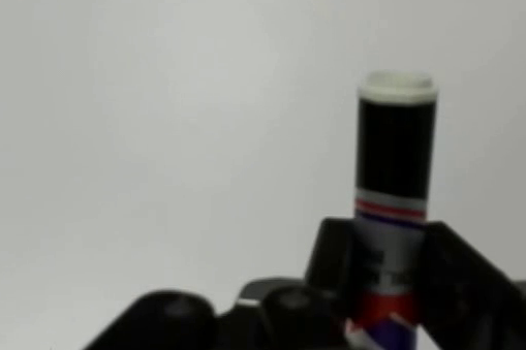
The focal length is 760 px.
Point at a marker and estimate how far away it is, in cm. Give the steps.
Position in the image: (396, 95)
Edges: (358, 238), (420, 243)
Apparent size = √((420 - 358)² + (243 - 238)²) = 62 px
Actual size ≈ 1.3 cm
Distance from the camera = focal length · actual size / apparent size = 760 · 1.3 / 62 = 15.9 cm
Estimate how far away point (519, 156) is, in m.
0.394
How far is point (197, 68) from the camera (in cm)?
42.6
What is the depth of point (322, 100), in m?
0.413
